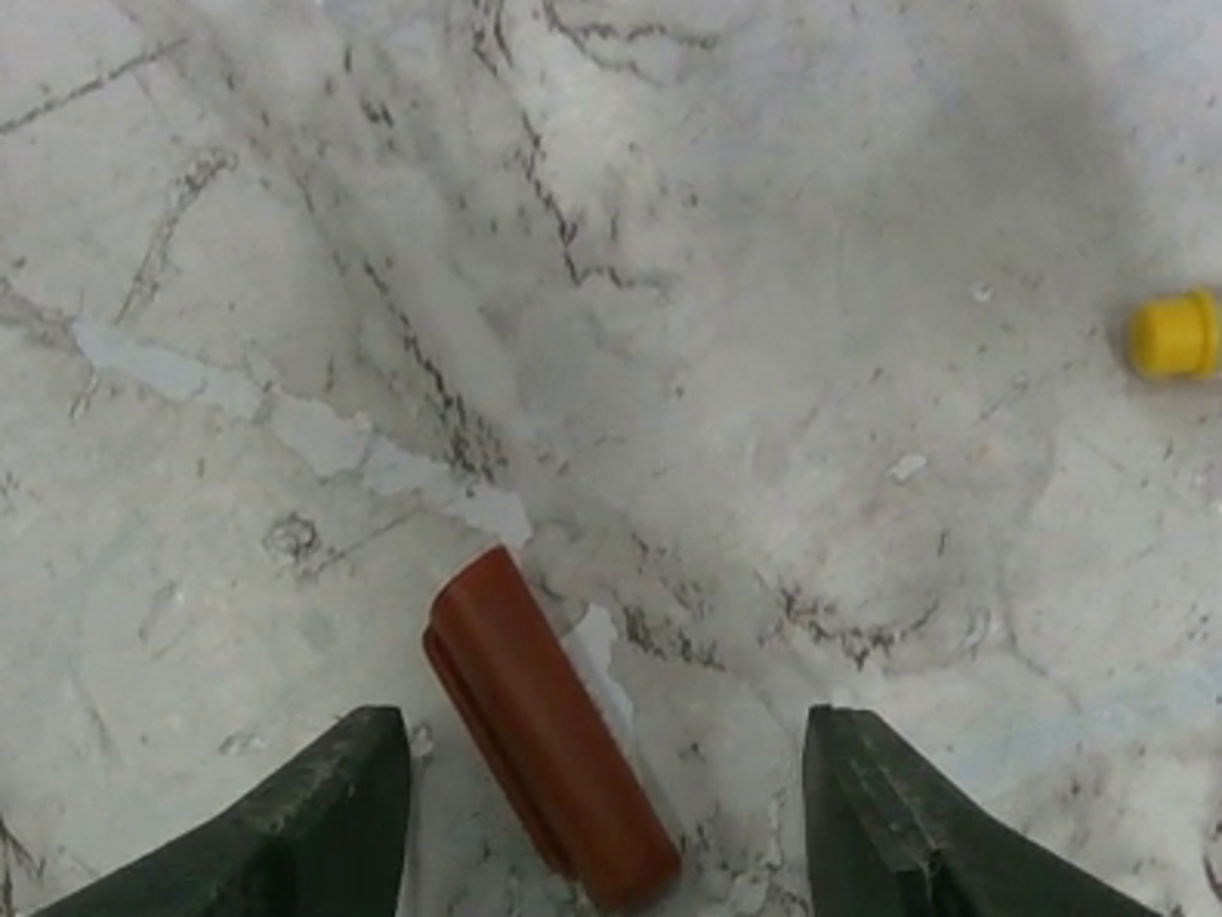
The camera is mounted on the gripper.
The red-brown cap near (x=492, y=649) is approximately 1.4 centimetres in width.
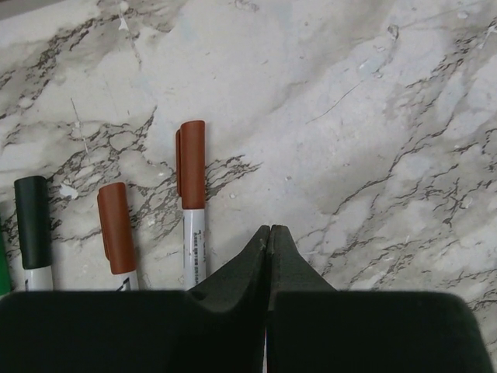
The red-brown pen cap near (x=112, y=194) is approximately 1.2 centimetres in width.
